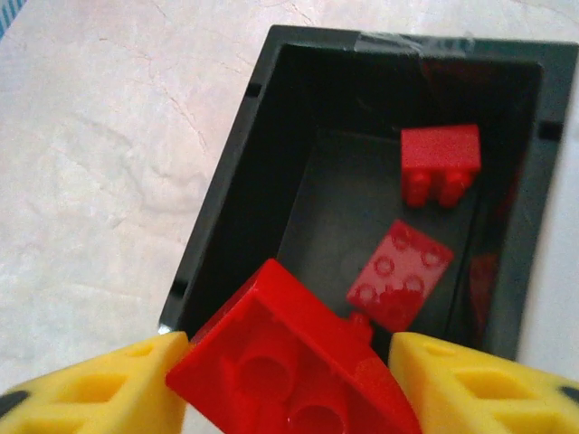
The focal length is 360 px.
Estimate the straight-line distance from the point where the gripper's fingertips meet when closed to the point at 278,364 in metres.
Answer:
0.017

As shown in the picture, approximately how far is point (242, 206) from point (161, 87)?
17.3 centimetres

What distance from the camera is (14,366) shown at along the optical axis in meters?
0.253

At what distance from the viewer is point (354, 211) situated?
208mm

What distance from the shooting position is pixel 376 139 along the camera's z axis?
21.3cm

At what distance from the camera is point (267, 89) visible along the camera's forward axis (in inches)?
6.20

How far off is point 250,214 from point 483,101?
0.112 metres

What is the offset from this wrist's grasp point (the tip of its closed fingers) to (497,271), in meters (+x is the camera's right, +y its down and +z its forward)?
(0.071, -0.017, 0.028)

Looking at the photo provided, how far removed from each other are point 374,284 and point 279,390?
10.9 centimetres

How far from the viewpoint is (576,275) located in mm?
171

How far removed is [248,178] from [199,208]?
0.092m

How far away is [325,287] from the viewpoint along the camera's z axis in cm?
20.2

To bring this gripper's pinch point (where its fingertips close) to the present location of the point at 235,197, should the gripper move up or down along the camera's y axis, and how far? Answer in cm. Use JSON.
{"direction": "up", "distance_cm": 4.4}

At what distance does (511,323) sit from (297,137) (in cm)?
13.4

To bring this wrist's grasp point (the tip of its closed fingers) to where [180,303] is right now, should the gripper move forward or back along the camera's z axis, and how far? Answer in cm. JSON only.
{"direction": "forward", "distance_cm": 4.8}

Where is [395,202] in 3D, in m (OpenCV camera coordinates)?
(0.063, -0.009, 0.202)

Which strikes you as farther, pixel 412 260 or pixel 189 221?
pixel 189 221

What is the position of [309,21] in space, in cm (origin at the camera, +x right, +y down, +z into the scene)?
(1.8, -14.3, 25.5)

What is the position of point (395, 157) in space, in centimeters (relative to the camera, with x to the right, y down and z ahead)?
(6.5, -3.6, 20.9)

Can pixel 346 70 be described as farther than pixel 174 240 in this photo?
No

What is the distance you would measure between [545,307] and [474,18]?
0.176 metres

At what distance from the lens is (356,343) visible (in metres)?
0.094

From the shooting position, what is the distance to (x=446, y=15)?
226 mm

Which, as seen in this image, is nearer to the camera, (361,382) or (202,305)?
(361,382)

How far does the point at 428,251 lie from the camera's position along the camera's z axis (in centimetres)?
17.3

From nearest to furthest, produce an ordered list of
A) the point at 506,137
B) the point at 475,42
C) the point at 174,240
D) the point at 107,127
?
1. the point at 475,42
2. the point at 506,137
3. the point at 174,240
4. the point at 107,127

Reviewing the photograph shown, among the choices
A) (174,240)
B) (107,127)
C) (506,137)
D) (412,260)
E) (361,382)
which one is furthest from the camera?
(107,127)
